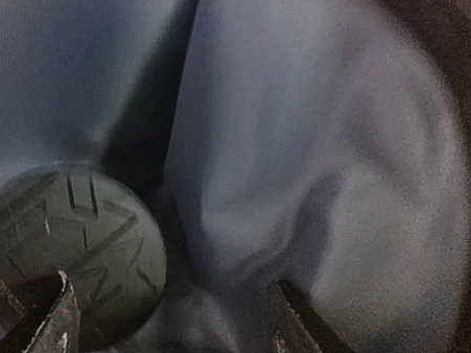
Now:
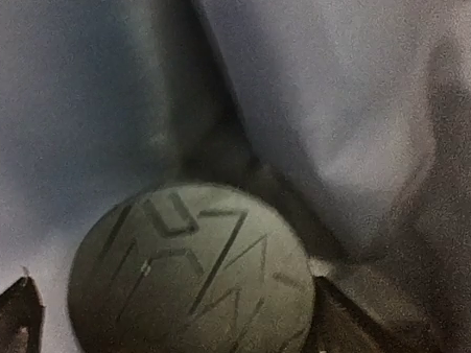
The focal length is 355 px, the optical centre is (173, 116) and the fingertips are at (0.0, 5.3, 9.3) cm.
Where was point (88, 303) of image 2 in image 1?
out of view
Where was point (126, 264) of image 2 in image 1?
[31, 216]
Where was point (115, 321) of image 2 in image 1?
[5, 255]
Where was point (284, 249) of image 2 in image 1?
[152, 256]
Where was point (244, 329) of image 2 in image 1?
[100, 302]
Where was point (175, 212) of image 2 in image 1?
[85, 193]
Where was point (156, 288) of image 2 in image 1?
[46, 244]
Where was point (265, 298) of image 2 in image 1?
[124, 285]
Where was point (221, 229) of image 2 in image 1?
[113, 220]
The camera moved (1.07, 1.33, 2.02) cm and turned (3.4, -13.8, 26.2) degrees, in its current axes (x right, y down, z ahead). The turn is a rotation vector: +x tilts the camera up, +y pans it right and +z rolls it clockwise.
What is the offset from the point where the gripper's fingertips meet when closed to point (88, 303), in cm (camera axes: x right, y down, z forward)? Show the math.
Match in image 1: out of view, so can't triangulate
Depth ~ 7.9 cm
Right of the camera ~ -2.1 cm
Down from the camera ~ 4.7 cm
From the fingertips = (right, down, depth) - fingertips = (-2.1, 4.7, 7.9) - (0.0, 5.3, 9.3) = (-2.1, -0.6, -1.4) cm
Between the fingers? maybe
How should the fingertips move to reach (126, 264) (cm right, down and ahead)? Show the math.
Match in image 1: (31, 216)
Lens distortion: too large to triangulate
Depth ~ 8.2 cm
Right of the camera ~ -1.2 cm
Down from the camera ~ 3.7 cm
From the fingertips = (right, down, depth) - fingertips = (-1.2, 3.7, 8.2) - (0.0, 5.3, 9.3) = (-1.2, -1.6, -1.1) cm
Between the fingers? no
